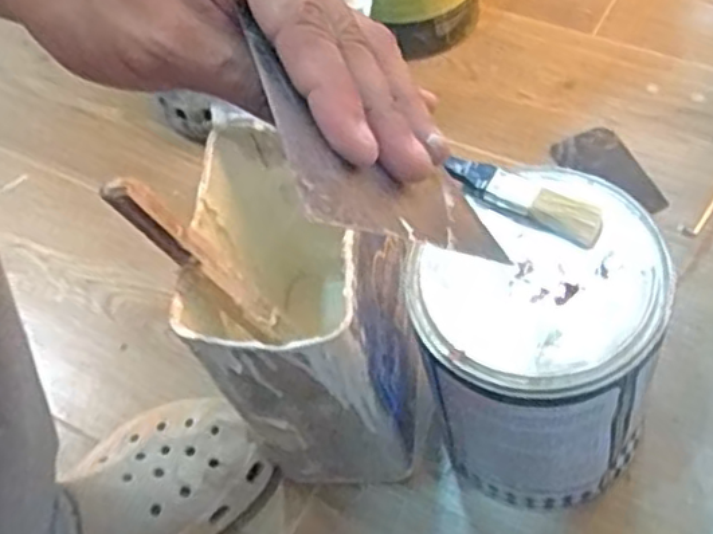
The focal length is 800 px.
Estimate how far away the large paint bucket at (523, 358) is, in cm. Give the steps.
Opposite edges: (541, 166), (541, 509)
Actual size ≈ 24.1 cm
Apparent size = 509 - 166 = 343 px
Depth = focal length * actual size / apparent size = 800 * 24.1 / 343 = 56.2 cm
